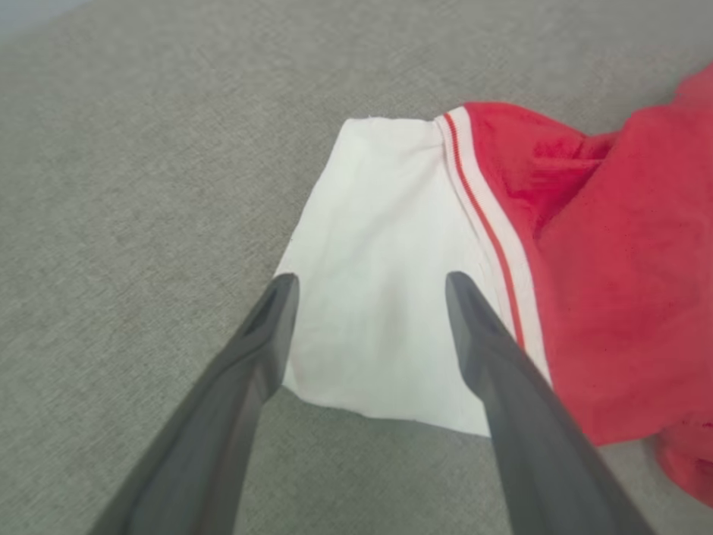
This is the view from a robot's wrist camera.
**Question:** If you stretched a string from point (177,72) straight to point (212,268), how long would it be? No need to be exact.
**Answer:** The distance is about 0.12 m.

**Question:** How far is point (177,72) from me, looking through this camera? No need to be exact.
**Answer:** Maybe 0.20 m.

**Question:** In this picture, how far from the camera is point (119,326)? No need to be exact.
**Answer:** 0.16 m from the camera.

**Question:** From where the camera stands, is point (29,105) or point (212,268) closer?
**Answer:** Point (212,268), it seems.

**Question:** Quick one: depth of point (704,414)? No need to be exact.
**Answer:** That's 0.13 m.

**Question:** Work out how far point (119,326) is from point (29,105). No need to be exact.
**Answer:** My estimate is 0.13 m.

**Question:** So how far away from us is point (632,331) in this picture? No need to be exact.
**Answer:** 0.15 m from the camera.

